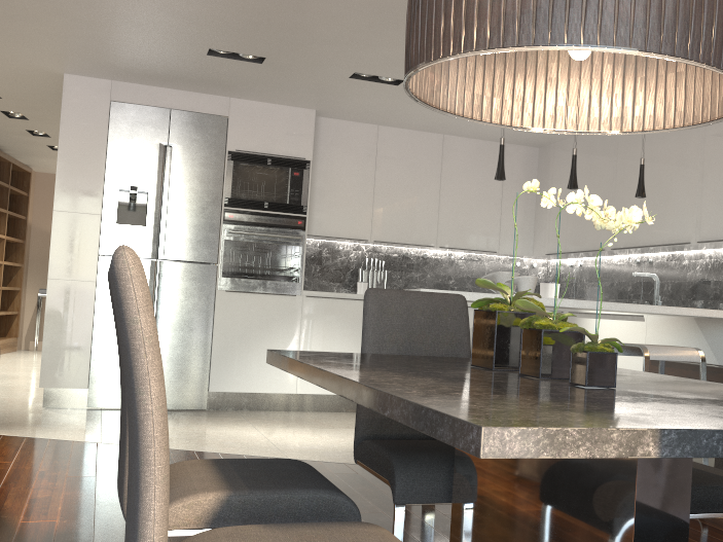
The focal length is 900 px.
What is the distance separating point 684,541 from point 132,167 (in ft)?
20.5

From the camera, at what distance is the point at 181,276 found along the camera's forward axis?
731 centimetres

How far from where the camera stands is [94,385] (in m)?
7.14

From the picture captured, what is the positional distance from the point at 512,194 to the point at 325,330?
7.26ft

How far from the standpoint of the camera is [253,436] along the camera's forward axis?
6075 millimetres

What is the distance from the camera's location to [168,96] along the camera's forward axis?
24.0ft

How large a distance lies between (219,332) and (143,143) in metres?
1.58

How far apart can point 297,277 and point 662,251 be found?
2949 mm

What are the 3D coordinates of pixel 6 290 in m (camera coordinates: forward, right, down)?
(12.88, -4.73, 0.27)

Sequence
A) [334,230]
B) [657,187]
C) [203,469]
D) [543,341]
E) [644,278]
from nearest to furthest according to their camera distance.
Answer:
[543,341] → [203,469] → [657,187] → [644,278] → [334,230]

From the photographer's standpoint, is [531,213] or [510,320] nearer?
[510,320]

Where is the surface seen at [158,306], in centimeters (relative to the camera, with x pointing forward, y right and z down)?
(731, -156, 28)

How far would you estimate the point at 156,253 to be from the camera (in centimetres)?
732

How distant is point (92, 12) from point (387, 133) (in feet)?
10.2

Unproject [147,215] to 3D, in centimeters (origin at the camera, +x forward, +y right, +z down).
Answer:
(725, -163, -43)

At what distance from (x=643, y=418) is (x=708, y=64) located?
2.58 feet

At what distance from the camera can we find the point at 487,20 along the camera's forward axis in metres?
1.76

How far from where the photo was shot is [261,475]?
7.09 feet

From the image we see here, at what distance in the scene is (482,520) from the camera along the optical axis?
2.21 meters

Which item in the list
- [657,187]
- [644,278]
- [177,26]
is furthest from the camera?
[644,278]

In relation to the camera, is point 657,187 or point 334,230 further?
point 334,230

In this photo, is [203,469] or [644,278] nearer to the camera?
[203,469]

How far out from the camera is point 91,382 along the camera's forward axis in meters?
7.14
